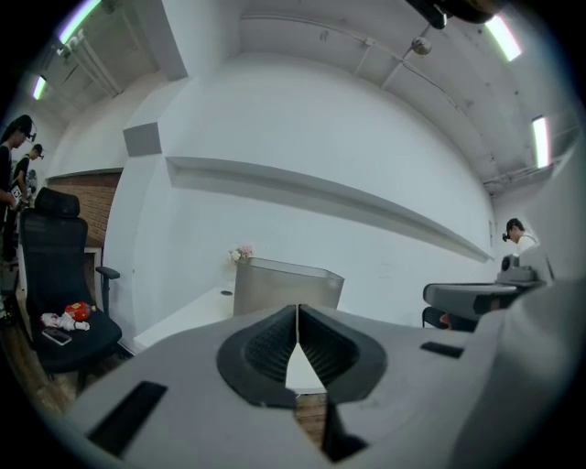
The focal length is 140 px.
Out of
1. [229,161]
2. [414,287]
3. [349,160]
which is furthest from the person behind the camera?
[414,287]

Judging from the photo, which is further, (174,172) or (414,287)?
(414,287)

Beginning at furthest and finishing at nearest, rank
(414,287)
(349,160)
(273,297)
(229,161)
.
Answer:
(414,287) > (349,160) > (229,161) > (273,297)

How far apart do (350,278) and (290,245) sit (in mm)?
465

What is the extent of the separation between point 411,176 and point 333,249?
34.14 inches

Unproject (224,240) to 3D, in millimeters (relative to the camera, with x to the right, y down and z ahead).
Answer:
(-420, 37, 781)

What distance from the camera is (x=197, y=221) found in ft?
2.507

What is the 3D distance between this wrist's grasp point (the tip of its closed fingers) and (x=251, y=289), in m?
0.320

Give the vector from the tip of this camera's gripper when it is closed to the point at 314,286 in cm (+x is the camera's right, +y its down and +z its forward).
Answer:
(5.2, 10.2, 28.4)

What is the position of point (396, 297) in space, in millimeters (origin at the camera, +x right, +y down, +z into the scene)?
(845, 520, 926)

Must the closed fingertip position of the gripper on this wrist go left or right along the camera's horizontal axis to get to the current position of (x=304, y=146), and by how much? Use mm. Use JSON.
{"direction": "right", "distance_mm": 51}

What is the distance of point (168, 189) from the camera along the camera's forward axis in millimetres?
715

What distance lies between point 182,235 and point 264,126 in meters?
0.849

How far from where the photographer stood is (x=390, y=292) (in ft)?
3.013

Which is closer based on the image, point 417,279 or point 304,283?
point 304,283

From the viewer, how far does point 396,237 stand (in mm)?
956

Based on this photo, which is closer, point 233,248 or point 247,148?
point 247,148

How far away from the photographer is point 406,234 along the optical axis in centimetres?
97.5

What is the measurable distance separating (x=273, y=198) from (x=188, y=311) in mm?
733

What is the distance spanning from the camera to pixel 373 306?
892 mm

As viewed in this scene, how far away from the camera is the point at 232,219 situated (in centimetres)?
79.7

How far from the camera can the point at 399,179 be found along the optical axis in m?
0.813

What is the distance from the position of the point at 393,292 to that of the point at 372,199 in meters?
0.762

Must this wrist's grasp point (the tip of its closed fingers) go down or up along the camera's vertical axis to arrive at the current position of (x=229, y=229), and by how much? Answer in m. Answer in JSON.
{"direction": "up", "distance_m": 0.083}

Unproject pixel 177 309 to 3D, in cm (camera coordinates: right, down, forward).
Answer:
(-78.7, 50.4, 69.3)

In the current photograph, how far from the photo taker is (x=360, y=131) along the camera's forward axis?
0.811 m

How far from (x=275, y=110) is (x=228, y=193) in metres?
0.639
